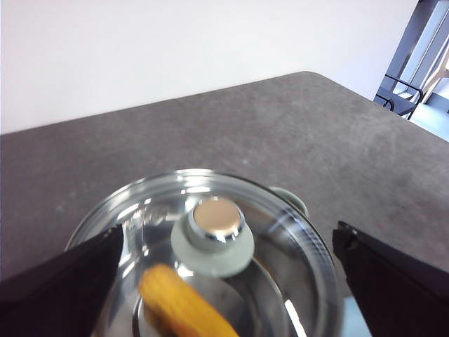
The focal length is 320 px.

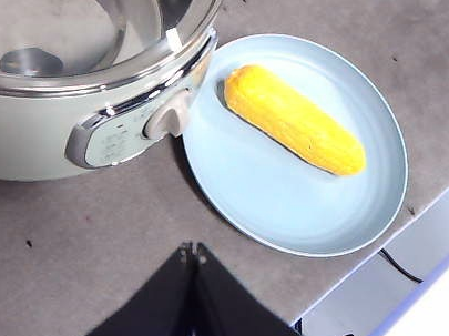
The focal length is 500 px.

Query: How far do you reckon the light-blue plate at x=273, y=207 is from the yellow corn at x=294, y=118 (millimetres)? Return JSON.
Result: {"result_mm": 75}
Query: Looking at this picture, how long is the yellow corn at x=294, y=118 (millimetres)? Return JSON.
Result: {"result_mm": 135}
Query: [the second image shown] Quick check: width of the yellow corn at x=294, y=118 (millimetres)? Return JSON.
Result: {"result_mm": 44}
